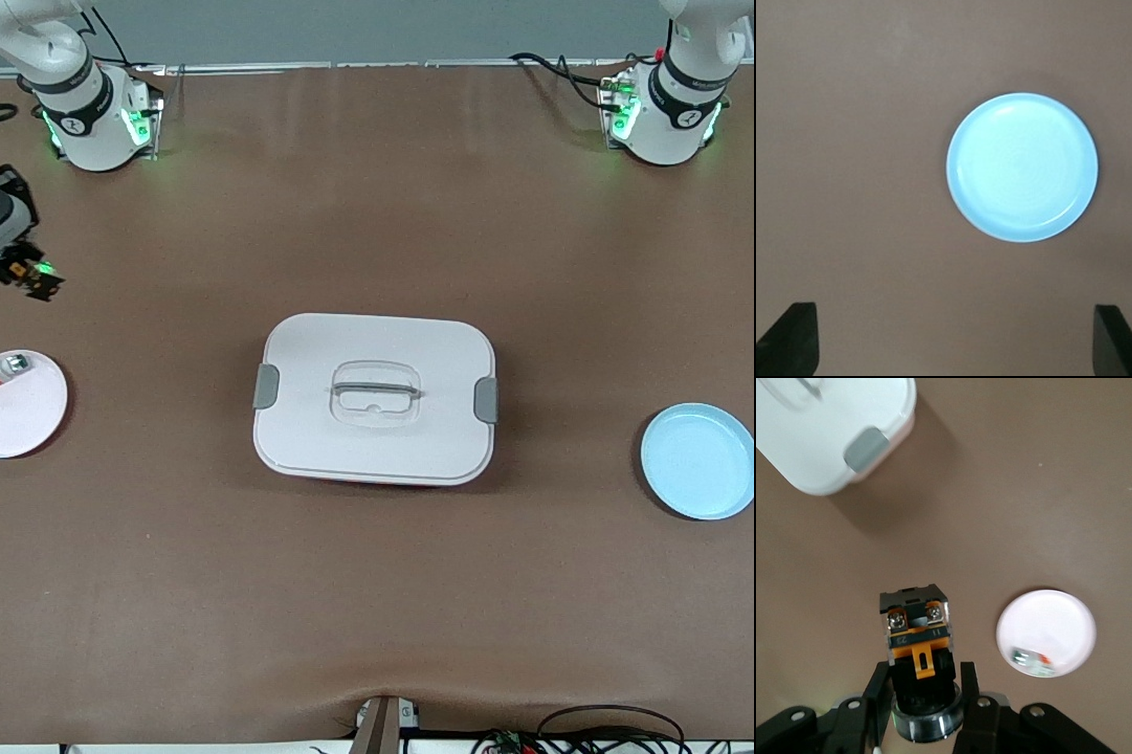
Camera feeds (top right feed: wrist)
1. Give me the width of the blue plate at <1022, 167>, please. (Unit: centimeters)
19.0 cm, roughly.
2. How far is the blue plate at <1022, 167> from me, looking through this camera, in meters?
Around 0.593 m.
